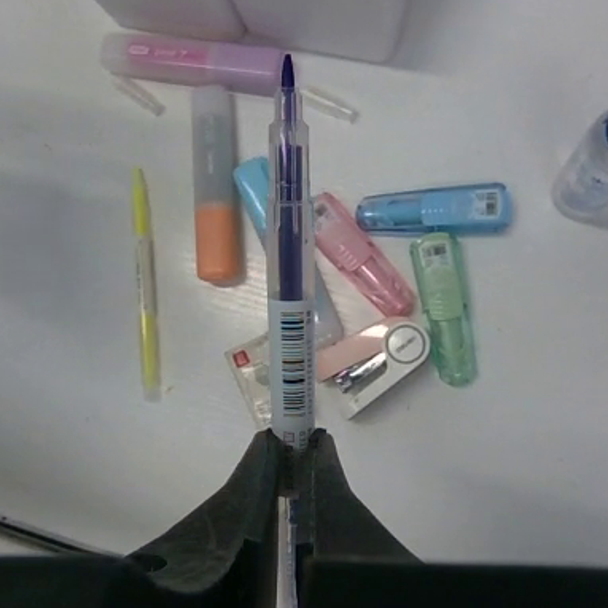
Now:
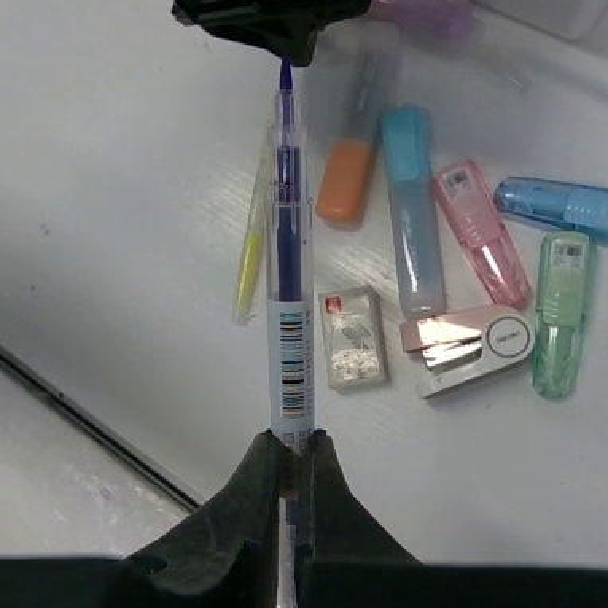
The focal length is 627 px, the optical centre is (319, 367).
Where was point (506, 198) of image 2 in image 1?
[367, 217]
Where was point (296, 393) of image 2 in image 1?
moved
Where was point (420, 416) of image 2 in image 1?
[351, 434]
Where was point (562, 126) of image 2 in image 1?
[397, 141]
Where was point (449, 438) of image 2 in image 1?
[382, 447]
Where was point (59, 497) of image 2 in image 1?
out of view
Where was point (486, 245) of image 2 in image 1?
[363, 265]
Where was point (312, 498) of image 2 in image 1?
on the gripper
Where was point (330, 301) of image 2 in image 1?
[237, 356]
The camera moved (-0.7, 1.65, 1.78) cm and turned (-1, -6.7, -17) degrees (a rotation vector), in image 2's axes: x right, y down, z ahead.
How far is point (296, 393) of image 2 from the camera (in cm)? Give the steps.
In image 1: it moved, so can't triangulate
Depth ≈ 13.8 cm
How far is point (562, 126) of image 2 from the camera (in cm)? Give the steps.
In image 1: (397, 141)
Lens distortion: small
Corrected for the turn = (397, 141) rotated by (1, 6.7, 17) degrees = (540, 167)
Shift in y = 167 - 126 = 41 px
Pixels from centre = 167 - 367 = -200 px
Depth = (focal length · move down - pixels from centre · move ahead) / shift = (627 · 1.65 - (-200) · 1.78) / 41 = (1034.55 - (-356)) / 41 = 1390.55 / 41 = 33.9 cm
